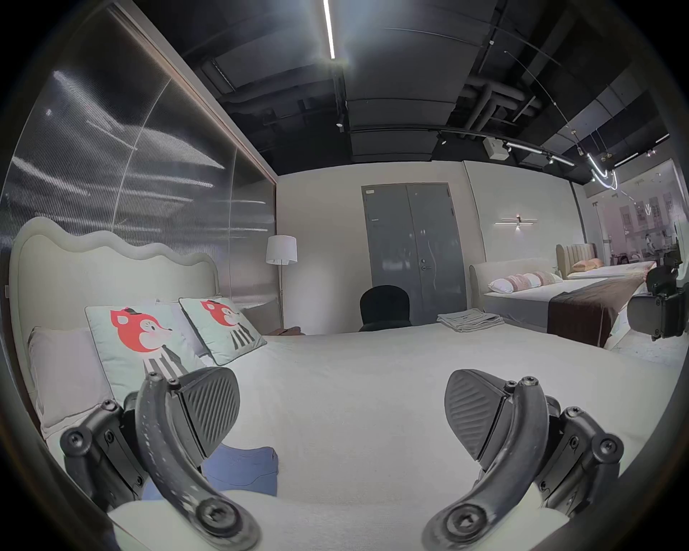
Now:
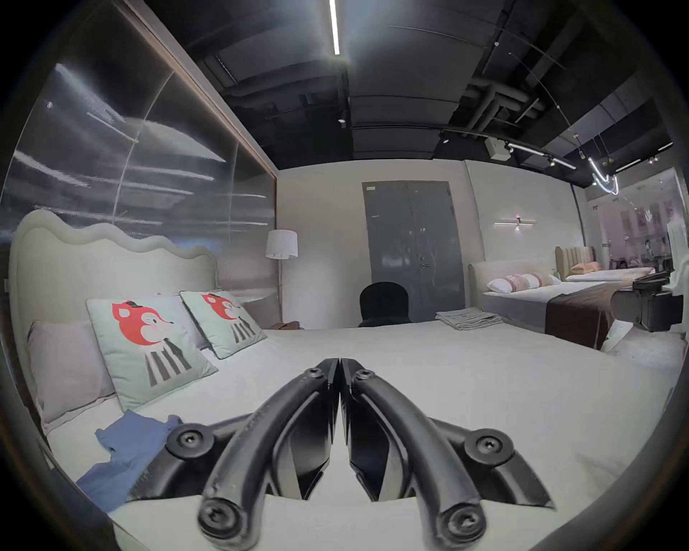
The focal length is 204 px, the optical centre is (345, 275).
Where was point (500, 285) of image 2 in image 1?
[502, 285]
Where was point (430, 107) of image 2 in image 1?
[426, 108]
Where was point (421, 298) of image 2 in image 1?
[422, 301]
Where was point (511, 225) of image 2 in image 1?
[512, 225]
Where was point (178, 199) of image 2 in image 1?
[177, 207]
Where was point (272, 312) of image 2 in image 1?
[272, 318]
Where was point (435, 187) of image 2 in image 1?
[435, 188]
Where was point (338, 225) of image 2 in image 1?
[338, 229]
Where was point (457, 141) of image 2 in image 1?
[455, 142]
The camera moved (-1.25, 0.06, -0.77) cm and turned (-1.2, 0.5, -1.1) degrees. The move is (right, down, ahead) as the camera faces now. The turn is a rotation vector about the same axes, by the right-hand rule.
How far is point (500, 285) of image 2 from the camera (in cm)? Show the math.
Same point in image 1: (502, 285)
Lens distortion: too large to triangulate
Depth ≈ 224.0 cm
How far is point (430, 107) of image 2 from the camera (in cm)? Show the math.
Same point in image 1: (426, 108)
Lens distortion: too large to triangulate
Depth ≈ 170.7 cm
